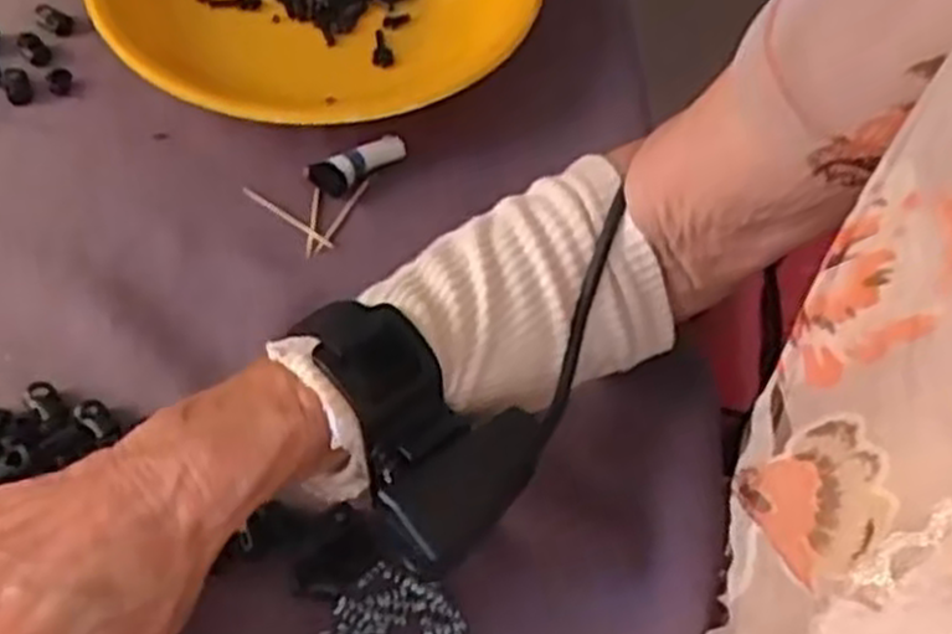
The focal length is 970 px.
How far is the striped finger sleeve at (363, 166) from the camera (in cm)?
49.4
